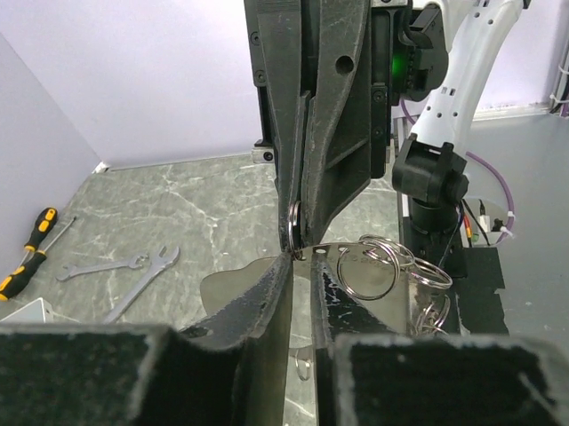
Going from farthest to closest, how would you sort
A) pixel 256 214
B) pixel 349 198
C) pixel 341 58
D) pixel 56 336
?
1. pixel 256 214
2. pixel 349 198
3. pixel 341 58
4. pixel 56 336

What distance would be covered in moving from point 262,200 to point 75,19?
469mm

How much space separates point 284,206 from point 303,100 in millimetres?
48

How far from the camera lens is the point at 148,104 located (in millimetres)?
831

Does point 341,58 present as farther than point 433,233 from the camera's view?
No

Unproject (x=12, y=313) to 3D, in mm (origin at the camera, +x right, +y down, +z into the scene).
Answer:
(-431, 161, 644)

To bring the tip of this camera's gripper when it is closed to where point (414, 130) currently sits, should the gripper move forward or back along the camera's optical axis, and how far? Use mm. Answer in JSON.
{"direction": "forward", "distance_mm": 315}

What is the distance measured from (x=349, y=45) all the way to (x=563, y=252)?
466 mm

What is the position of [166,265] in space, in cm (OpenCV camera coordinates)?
(-19.2, 8.7, 65.0)

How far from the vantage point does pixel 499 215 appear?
528mm

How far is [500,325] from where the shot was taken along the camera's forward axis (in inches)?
16.77

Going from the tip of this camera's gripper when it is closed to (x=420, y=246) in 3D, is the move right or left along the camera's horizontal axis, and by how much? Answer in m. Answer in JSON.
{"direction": "right", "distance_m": 0.185}

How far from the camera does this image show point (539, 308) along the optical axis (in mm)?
427

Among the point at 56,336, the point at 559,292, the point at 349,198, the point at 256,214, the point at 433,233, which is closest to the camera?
the point at 56,336

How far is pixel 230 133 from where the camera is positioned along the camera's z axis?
851mm

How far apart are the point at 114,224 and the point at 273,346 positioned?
76.4 cm

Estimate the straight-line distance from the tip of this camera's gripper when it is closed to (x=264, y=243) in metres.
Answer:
0.482

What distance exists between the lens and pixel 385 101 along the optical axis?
193 millimetres

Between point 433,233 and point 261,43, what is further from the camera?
point 433,233

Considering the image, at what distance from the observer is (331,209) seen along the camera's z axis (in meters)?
0.174

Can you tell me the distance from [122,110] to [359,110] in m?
0.788

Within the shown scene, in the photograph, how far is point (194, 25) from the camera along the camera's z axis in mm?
692

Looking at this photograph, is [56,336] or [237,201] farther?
[237,201]

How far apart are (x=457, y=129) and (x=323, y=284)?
0.397 metres

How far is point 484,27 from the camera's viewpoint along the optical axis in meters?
0.406

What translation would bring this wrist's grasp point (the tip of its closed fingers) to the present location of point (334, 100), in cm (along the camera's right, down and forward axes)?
(1.4, -6.6, 1.3)

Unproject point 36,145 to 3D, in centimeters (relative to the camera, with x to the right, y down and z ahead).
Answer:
(-50.0, -13.8, 81.7)
